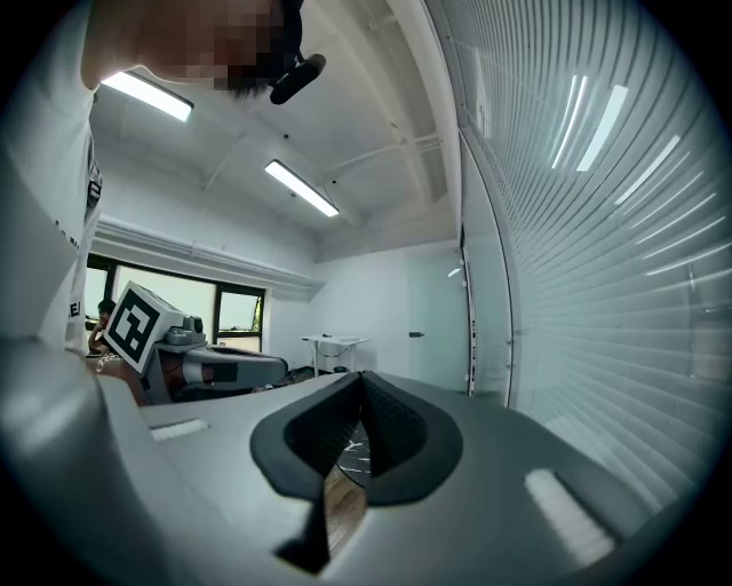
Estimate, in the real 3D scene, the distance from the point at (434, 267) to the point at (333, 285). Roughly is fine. 7 ft
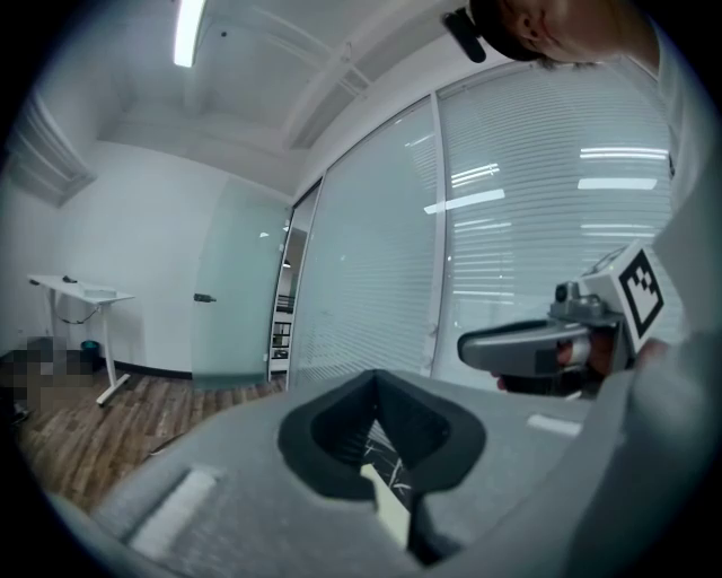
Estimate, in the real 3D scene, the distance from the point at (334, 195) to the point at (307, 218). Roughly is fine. 4 ft
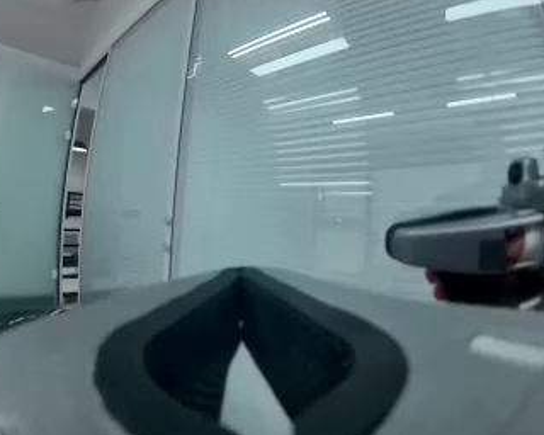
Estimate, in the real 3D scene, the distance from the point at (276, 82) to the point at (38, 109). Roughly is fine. 8 ft
